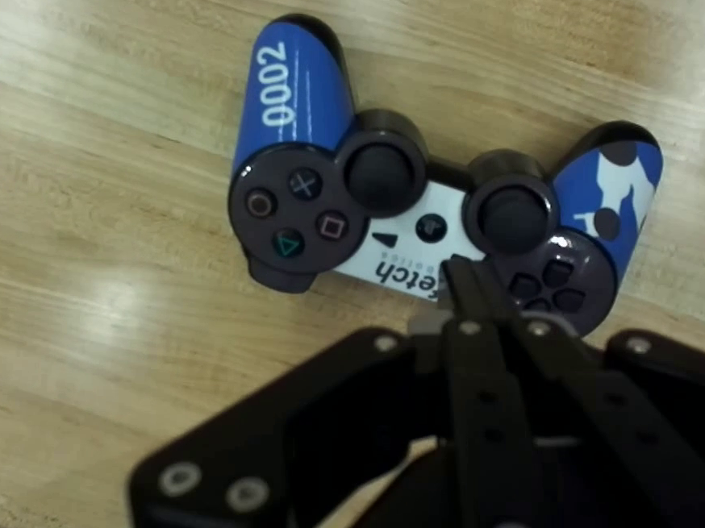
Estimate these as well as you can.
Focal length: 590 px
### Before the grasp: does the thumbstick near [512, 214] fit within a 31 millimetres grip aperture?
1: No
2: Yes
2

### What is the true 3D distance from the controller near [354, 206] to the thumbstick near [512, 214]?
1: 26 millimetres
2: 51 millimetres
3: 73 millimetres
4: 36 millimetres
2

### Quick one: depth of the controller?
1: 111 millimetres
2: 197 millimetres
2

